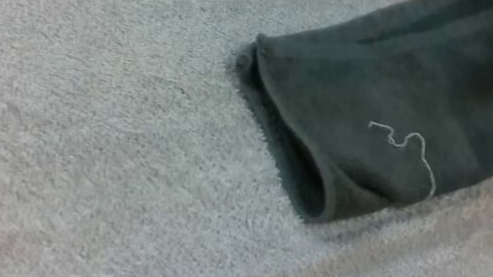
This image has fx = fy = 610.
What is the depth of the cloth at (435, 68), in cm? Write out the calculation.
Real size ≈ 13.9 cm
Edges: (410, 1), (477, 181)
Apparent size = √((477 − 410)² + (181 − 1)²) = 192 px
Depth = focal length × real size / apparent size = 610 × 13.9 / 192 = 44.2 cm
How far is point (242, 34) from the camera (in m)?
0.372
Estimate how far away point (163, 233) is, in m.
0.299
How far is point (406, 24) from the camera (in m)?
0.438
